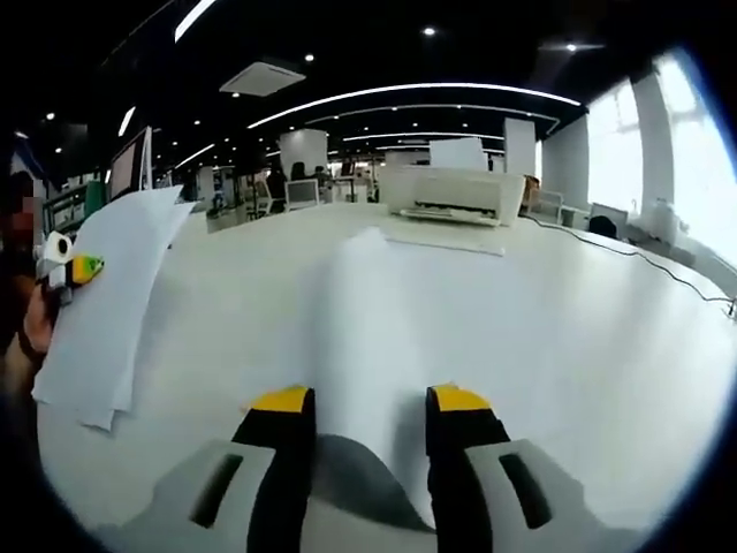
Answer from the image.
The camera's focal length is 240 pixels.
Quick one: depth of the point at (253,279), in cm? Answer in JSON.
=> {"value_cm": 28.4}
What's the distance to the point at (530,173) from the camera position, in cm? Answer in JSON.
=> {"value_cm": 414.6}
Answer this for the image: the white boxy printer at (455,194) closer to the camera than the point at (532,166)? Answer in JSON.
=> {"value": true}
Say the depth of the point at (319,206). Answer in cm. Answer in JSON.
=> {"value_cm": 99.0}
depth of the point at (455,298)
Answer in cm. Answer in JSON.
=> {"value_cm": 22.6}
